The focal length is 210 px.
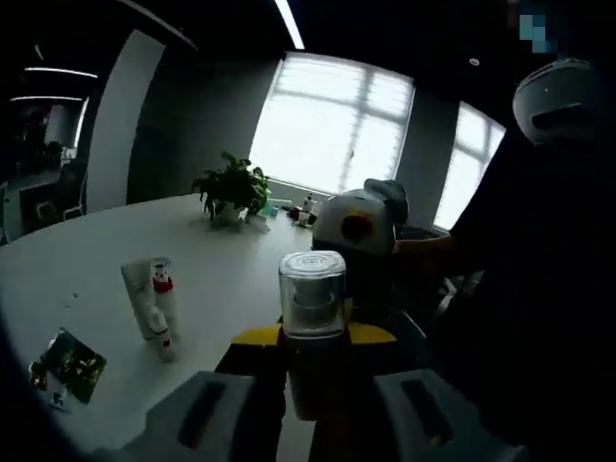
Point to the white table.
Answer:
(82, 258)

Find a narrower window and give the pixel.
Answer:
[468,158]

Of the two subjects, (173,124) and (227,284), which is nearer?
(227,284)

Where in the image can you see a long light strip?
(287, 17)

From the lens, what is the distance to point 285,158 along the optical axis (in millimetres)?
2432

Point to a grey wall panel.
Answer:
(116,118)

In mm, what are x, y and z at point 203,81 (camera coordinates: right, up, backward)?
(-1568, 2191, -2232)

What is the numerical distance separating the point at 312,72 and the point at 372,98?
82.6 centimetres

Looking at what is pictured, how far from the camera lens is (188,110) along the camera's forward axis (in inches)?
92.73

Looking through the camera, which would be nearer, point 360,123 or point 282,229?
point 282,229

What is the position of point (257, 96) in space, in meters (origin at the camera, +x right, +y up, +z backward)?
(-0.658, 1.701, -2.217)

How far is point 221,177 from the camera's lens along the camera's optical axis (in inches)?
37.69

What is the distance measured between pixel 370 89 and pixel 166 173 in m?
3.06

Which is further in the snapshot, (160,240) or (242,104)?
(242,104)

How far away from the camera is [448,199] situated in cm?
213.0

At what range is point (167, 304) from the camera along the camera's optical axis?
298 millimetres

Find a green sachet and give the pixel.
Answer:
[67, 365]

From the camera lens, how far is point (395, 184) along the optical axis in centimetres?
19.1

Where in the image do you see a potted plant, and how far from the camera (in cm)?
(232, 188), 96.7 cm

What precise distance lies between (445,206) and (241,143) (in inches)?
104.09

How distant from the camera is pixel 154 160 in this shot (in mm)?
2541

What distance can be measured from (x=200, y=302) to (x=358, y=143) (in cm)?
231.3

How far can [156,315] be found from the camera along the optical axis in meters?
0.24
